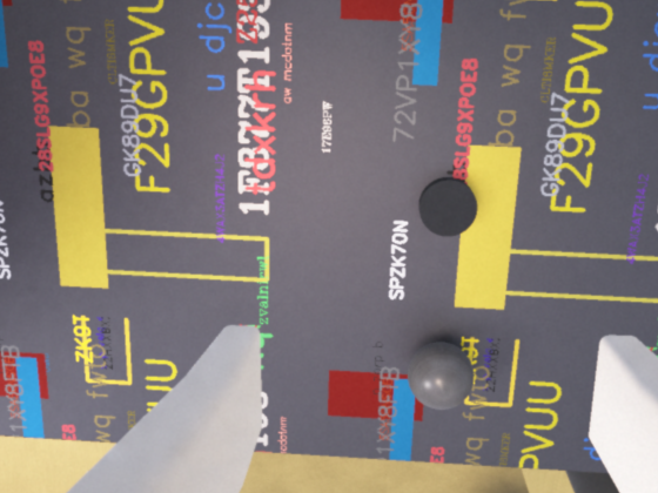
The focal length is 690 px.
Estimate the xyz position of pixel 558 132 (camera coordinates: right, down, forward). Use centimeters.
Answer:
(14.0, -7.0, 41.8)

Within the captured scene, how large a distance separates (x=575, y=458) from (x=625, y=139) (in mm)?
223

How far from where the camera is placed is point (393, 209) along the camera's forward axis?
0.44m

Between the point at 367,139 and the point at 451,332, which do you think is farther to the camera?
the point at 451,332

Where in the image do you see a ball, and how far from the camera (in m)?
(441, 376), 0.425 m

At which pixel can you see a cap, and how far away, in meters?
[448, 207], 0.425 meters

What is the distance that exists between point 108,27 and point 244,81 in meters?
0.09

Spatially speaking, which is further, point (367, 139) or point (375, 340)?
point (375, 340)

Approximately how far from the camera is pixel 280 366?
0.48m

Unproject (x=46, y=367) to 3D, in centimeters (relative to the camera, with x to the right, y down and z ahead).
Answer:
(-19.7, 8.5, 49.2)

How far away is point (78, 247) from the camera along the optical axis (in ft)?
1.52

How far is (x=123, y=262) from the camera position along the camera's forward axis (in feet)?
1.52

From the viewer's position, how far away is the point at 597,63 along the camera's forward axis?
1.328 feet

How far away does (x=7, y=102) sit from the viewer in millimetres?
441

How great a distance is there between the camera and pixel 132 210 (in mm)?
454

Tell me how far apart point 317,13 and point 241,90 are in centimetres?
6.6

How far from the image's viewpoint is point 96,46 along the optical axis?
42.6 cm

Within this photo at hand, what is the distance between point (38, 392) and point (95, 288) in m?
0.09
